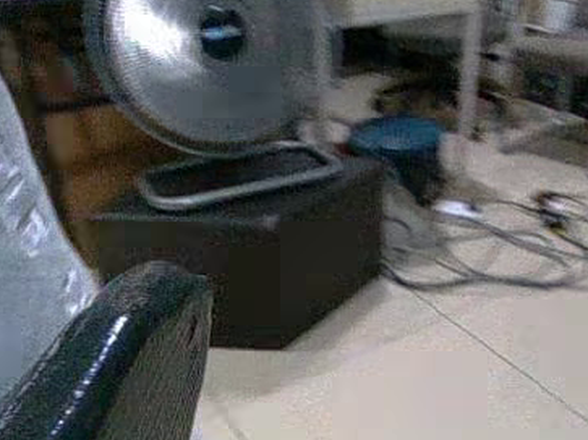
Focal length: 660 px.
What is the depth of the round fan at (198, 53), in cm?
115.3
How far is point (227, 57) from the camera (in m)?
1.118
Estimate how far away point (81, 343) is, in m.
0.069
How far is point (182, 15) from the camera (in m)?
1.124
